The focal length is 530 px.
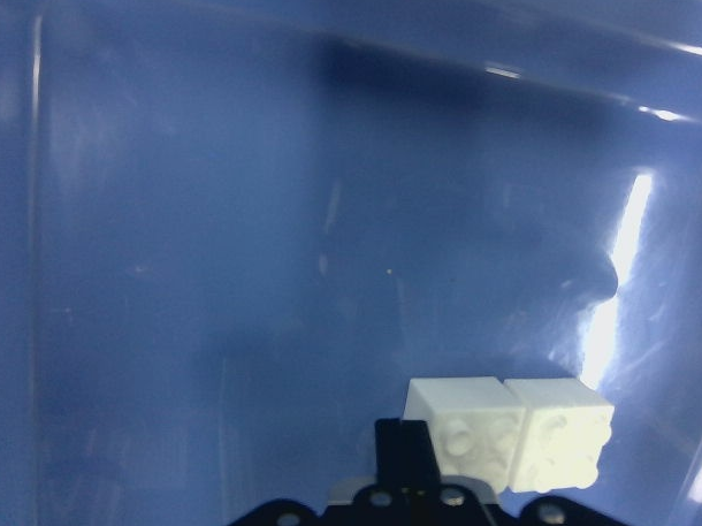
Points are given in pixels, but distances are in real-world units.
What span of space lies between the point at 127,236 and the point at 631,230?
15.9 centimetres

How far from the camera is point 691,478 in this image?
233 mm

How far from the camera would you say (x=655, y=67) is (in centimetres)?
14.8

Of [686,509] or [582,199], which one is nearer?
[582,199]

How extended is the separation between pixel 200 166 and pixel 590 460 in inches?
6.15

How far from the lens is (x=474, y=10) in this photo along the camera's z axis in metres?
0.127

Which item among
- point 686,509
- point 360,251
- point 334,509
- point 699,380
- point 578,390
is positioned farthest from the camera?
point 686,509

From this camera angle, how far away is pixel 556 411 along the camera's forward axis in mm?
169

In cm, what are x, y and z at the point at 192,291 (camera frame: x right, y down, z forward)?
(-4.3, 0.8, 14.6)

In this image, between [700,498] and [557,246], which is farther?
[700,498]

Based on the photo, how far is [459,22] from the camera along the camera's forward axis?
0.429 ft

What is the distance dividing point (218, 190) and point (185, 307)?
0.111 ft

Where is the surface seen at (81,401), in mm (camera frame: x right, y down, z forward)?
(-73, 38, 146)

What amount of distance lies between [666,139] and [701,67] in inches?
1.16

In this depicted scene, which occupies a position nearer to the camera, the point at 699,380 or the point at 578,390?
the point at 578,390

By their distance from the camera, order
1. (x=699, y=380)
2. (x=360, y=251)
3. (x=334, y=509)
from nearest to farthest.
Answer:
(x=334, y=509)
(x=360, y=251)
(x=699, y=380)

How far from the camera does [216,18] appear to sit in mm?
126

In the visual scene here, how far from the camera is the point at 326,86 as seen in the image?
13.8 centimetres

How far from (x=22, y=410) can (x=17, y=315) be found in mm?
27

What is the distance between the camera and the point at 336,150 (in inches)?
5.68

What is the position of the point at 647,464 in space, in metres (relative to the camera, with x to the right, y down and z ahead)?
(0.124, 0.085, 0.222)

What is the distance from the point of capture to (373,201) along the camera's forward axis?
0.498 feet

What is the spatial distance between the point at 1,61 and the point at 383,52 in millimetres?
87
